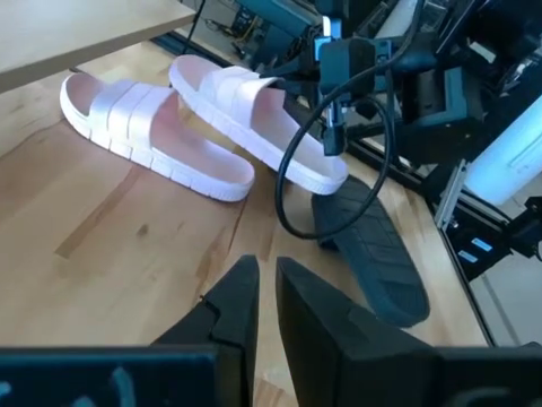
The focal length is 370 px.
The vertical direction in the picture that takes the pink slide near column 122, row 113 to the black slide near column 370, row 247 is down.
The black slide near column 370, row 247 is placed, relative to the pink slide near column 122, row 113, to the right in this shot.
